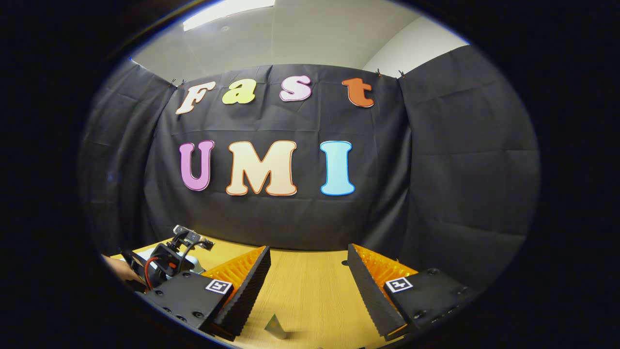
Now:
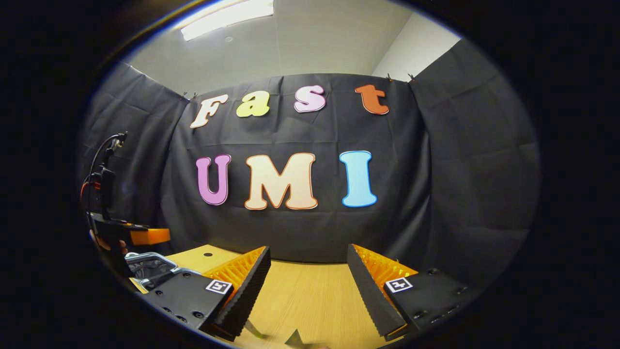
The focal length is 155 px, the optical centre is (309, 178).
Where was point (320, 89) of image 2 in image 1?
[307, 79]
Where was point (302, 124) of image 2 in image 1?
[285, 113]
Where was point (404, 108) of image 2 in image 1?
[389, 102]
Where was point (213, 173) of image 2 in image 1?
[196, 158]
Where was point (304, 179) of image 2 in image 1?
[284, 166]
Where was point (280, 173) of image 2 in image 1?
[261, 160]
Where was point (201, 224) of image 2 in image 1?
[183, 209]
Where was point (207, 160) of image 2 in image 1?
[191, 145]
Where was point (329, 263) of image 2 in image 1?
[307, 251]
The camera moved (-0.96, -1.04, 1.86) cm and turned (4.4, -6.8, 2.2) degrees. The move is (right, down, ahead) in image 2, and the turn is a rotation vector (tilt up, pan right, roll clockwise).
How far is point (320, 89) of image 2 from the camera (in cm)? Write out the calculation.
In image 1: (307, 79)
Lens distortion: too large to triangulate
Depth by eye: about 84.1 cm
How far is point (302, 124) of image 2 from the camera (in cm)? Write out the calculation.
In image 1: (285, 113)
Lens distortion: too large to triangulate
Depth by eye: about 81.4 cm
